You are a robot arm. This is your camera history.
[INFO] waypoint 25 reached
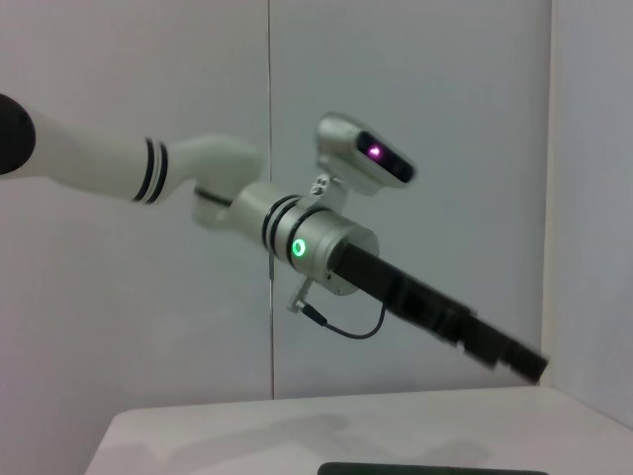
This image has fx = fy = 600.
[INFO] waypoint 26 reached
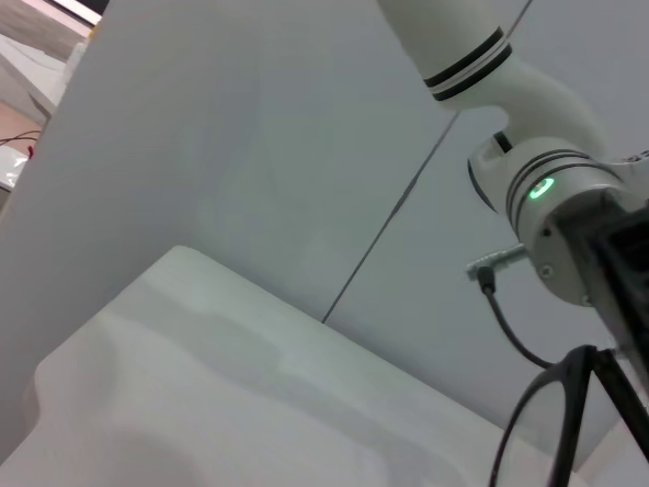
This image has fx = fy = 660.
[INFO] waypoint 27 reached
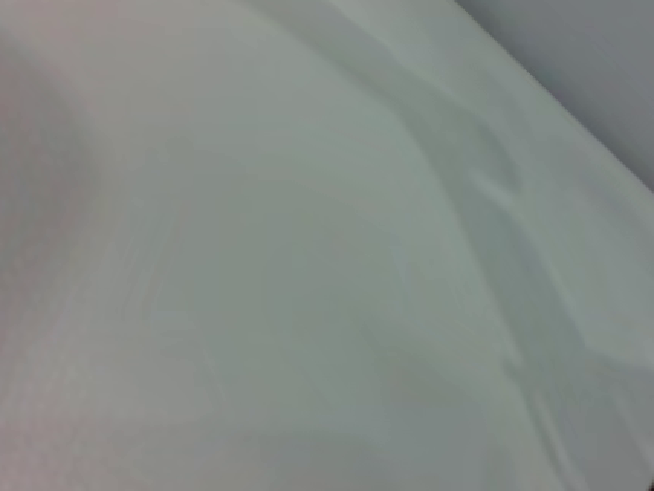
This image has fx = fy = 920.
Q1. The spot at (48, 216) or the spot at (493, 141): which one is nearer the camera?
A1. the spot at (48, 216)

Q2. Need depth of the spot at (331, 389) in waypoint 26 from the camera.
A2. 0.576 m

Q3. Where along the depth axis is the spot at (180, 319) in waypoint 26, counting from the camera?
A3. 0.532 m

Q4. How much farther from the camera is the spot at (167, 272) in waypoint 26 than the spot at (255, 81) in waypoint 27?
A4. 0.260 m

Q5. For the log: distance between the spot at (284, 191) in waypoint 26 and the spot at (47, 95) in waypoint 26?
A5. 0.252 m

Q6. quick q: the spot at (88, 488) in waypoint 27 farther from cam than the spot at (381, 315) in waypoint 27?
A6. no

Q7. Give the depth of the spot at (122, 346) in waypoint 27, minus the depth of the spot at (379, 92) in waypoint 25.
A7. -0.496 m

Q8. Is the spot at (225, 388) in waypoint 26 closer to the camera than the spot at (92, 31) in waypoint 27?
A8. no

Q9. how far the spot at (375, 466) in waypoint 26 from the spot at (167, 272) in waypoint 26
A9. 0.246 m

